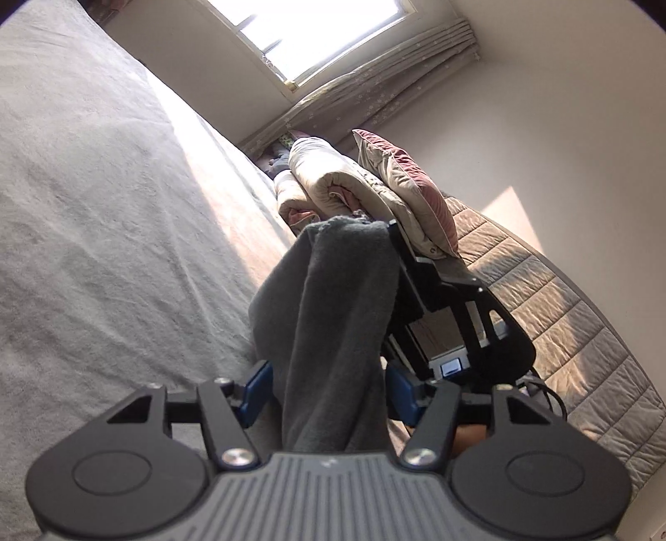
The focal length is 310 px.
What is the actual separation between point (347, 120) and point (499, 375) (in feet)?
7.723

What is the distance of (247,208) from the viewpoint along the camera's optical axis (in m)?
0.645

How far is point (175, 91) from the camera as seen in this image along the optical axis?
1.611m

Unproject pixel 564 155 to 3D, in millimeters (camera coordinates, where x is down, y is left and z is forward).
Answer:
(-720, -1238, 1160)

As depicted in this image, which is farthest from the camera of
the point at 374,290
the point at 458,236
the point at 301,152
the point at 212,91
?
the point at 212,91

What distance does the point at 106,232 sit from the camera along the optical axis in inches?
8.08

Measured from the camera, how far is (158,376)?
0.167 m

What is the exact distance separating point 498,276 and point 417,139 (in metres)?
1.316

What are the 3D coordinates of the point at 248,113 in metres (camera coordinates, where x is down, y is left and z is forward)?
(-1.282, 0.569, 1.901)

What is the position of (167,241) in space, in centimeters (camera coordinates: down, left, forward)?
(-5.2, 16.2, 28.1)

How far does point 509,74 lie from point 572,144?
1041 millimetres

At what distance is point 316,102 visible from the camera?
1.850 m

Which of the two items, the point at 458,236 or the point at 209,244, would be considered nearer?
the point at 209,244

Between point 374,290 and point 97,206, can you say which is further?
point 97,206

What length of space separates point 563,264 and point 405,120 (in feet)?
5.568

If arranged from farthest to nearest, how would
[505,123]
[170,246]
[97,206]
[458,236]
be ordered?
[505,123], [458,236], [170,246], [97,206]

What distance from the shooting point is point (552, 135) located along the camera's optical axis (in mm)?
1247

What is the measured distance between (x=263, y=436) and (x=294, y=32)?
258.4cm

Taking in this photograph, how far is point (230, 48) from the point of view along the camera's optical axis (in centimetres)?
156.6

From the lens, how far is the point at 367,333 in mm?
134

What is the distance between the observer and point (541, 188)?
1.179 metres

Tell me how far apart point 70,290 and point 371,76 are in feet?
7.820

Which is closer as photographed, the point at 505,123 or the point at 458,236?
the point at 458,236
